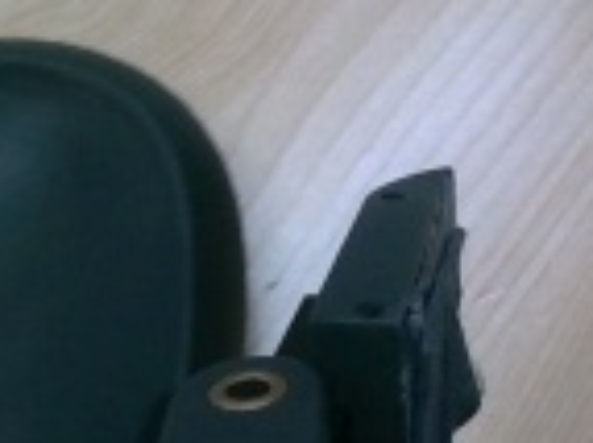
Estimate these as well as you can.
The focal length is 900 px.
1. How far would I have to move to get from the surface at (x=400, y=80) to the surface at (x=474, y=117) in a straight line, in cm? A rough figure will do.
2 cm
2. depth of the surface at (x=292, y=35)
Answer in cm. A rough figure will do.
22 cm
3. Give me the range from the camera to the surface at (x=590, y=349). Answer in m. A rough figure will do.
0.18 m
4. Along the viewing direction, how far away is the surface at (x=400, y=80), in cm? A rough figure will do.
21 cm
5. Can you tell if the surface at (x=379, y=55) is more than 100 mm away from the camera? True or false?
True
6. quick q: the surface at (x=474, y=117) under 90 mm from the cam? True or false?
False
